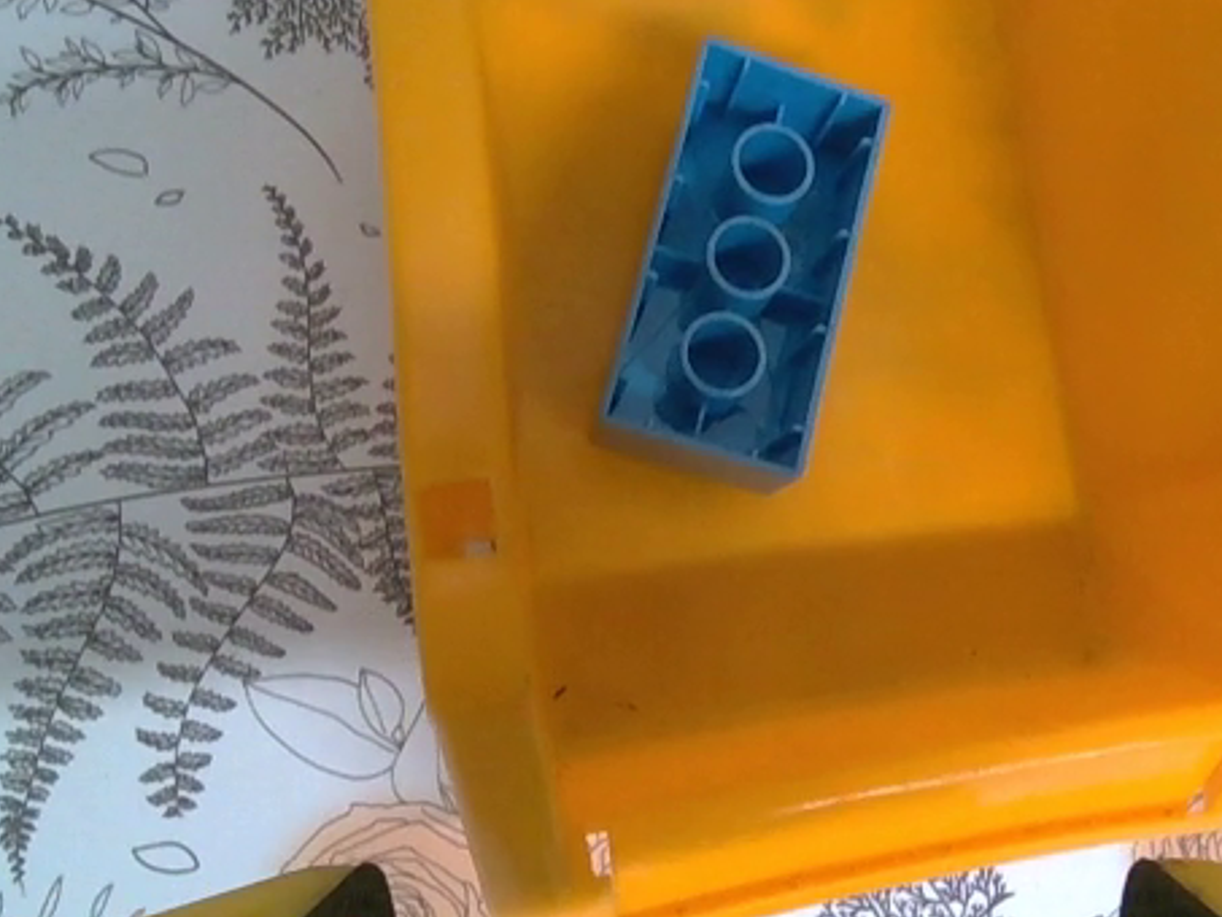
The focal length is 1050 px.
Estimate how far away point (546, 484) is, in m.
0.173
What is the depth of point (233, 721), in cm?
16.2
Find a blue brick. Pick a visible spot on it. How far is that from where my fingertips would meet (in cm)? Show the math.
Where the fingertips would meet: at (757, 912), depth ~ 9.4 cm
Blue brick: at (748, 257), depth ~ 16.8 cm
Forward = object depth - fingertip depth = 16.8 - 9.4 = 7.4 cm
Right of the fingertips ~ 0.0 cm
Down from the fingertips ~ -7.7 cm
Total distance = sqrt(forward**2 + right**2 + down**2) = sqrt(7.4**2 + 0.0**2 + (-7.7)**2) = 10.7 cm
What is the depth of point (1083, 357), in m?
0.185
